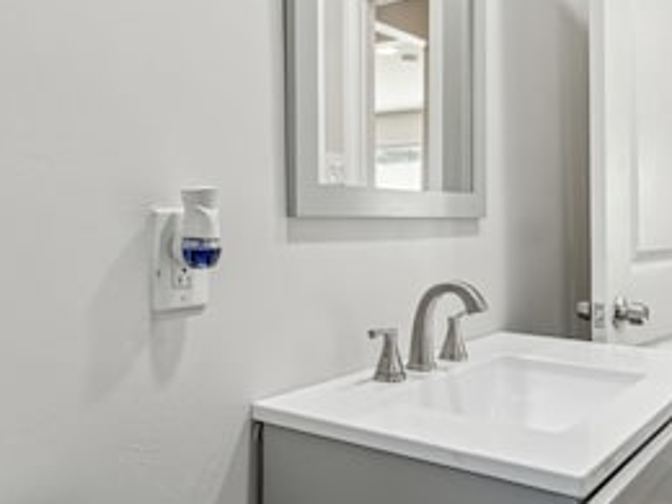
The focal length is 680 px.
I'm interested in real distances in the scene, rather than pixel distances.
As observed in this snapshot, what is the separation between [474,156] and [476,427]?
82cm

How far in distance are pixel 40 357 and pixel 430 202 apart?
836mm

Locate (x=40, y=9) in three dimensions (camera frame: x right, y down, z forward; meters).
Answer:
(-0.32, -0.27, 0.79)

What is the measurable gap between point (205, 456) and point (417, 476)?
12.1 inches

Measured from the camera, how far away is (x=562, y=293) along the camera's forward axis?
2056mm

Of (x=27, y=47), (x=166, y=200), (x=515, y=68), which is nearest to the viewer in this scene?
(x=27, y=47)

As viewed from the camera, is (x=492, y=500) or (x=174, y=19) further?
(x=174, y=19)

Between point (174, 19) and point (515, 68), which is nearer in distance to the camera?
point (174, 19)

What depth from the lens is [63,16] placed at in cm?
81

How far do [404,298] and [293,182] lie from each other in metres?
0.40

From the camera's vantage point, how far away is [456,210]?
149 cm

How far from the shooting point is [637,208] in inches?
64.9

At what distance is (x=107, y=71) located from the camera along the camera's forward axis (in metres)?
0.86

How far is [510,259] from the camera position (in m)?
1.75

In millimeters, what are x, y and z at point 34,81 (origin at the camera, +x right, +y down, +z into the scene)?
(-326, -190, 792)

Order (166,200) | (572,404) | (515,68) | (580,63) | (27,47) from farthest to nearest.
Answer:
1. (580,63)
2. (515,68)
3. (572,404)
4. (166,200)
5. (27,47)

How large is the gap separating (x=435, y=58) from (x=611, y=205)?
54 cm

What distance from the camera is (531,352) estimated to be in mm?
1406

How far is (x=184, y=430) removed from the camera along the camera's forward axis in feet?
3.13

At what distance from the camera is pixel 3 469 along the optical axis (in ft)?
2.54

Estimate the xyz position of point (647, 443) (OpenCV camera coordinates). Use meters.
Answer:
(0.43, 0.26, 0.91)

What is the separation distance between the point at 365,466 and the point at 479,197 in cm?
83

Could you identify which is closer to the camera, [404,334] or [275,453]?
[275,453]
